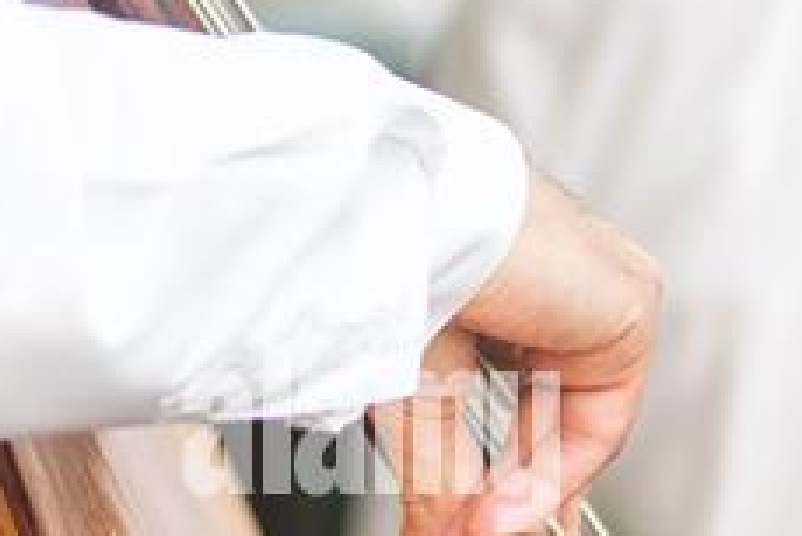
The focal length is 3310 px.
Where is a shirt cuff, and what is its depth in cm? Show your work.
Location: (471, 204)
Edges: (436, 334), (481, 113)
Span in pixels = √((481 - 436)² + (334 - 113)²) = 226 px
Actual span ≈ 8.0 cm
Depth = focal length · actual span / span in pixels = 3310 · 8.0 / 226 = 117.2 cm
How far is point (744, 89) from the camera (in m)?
1.74
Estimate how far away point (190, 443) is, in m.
1.65
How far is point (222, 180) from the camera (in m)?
1.08
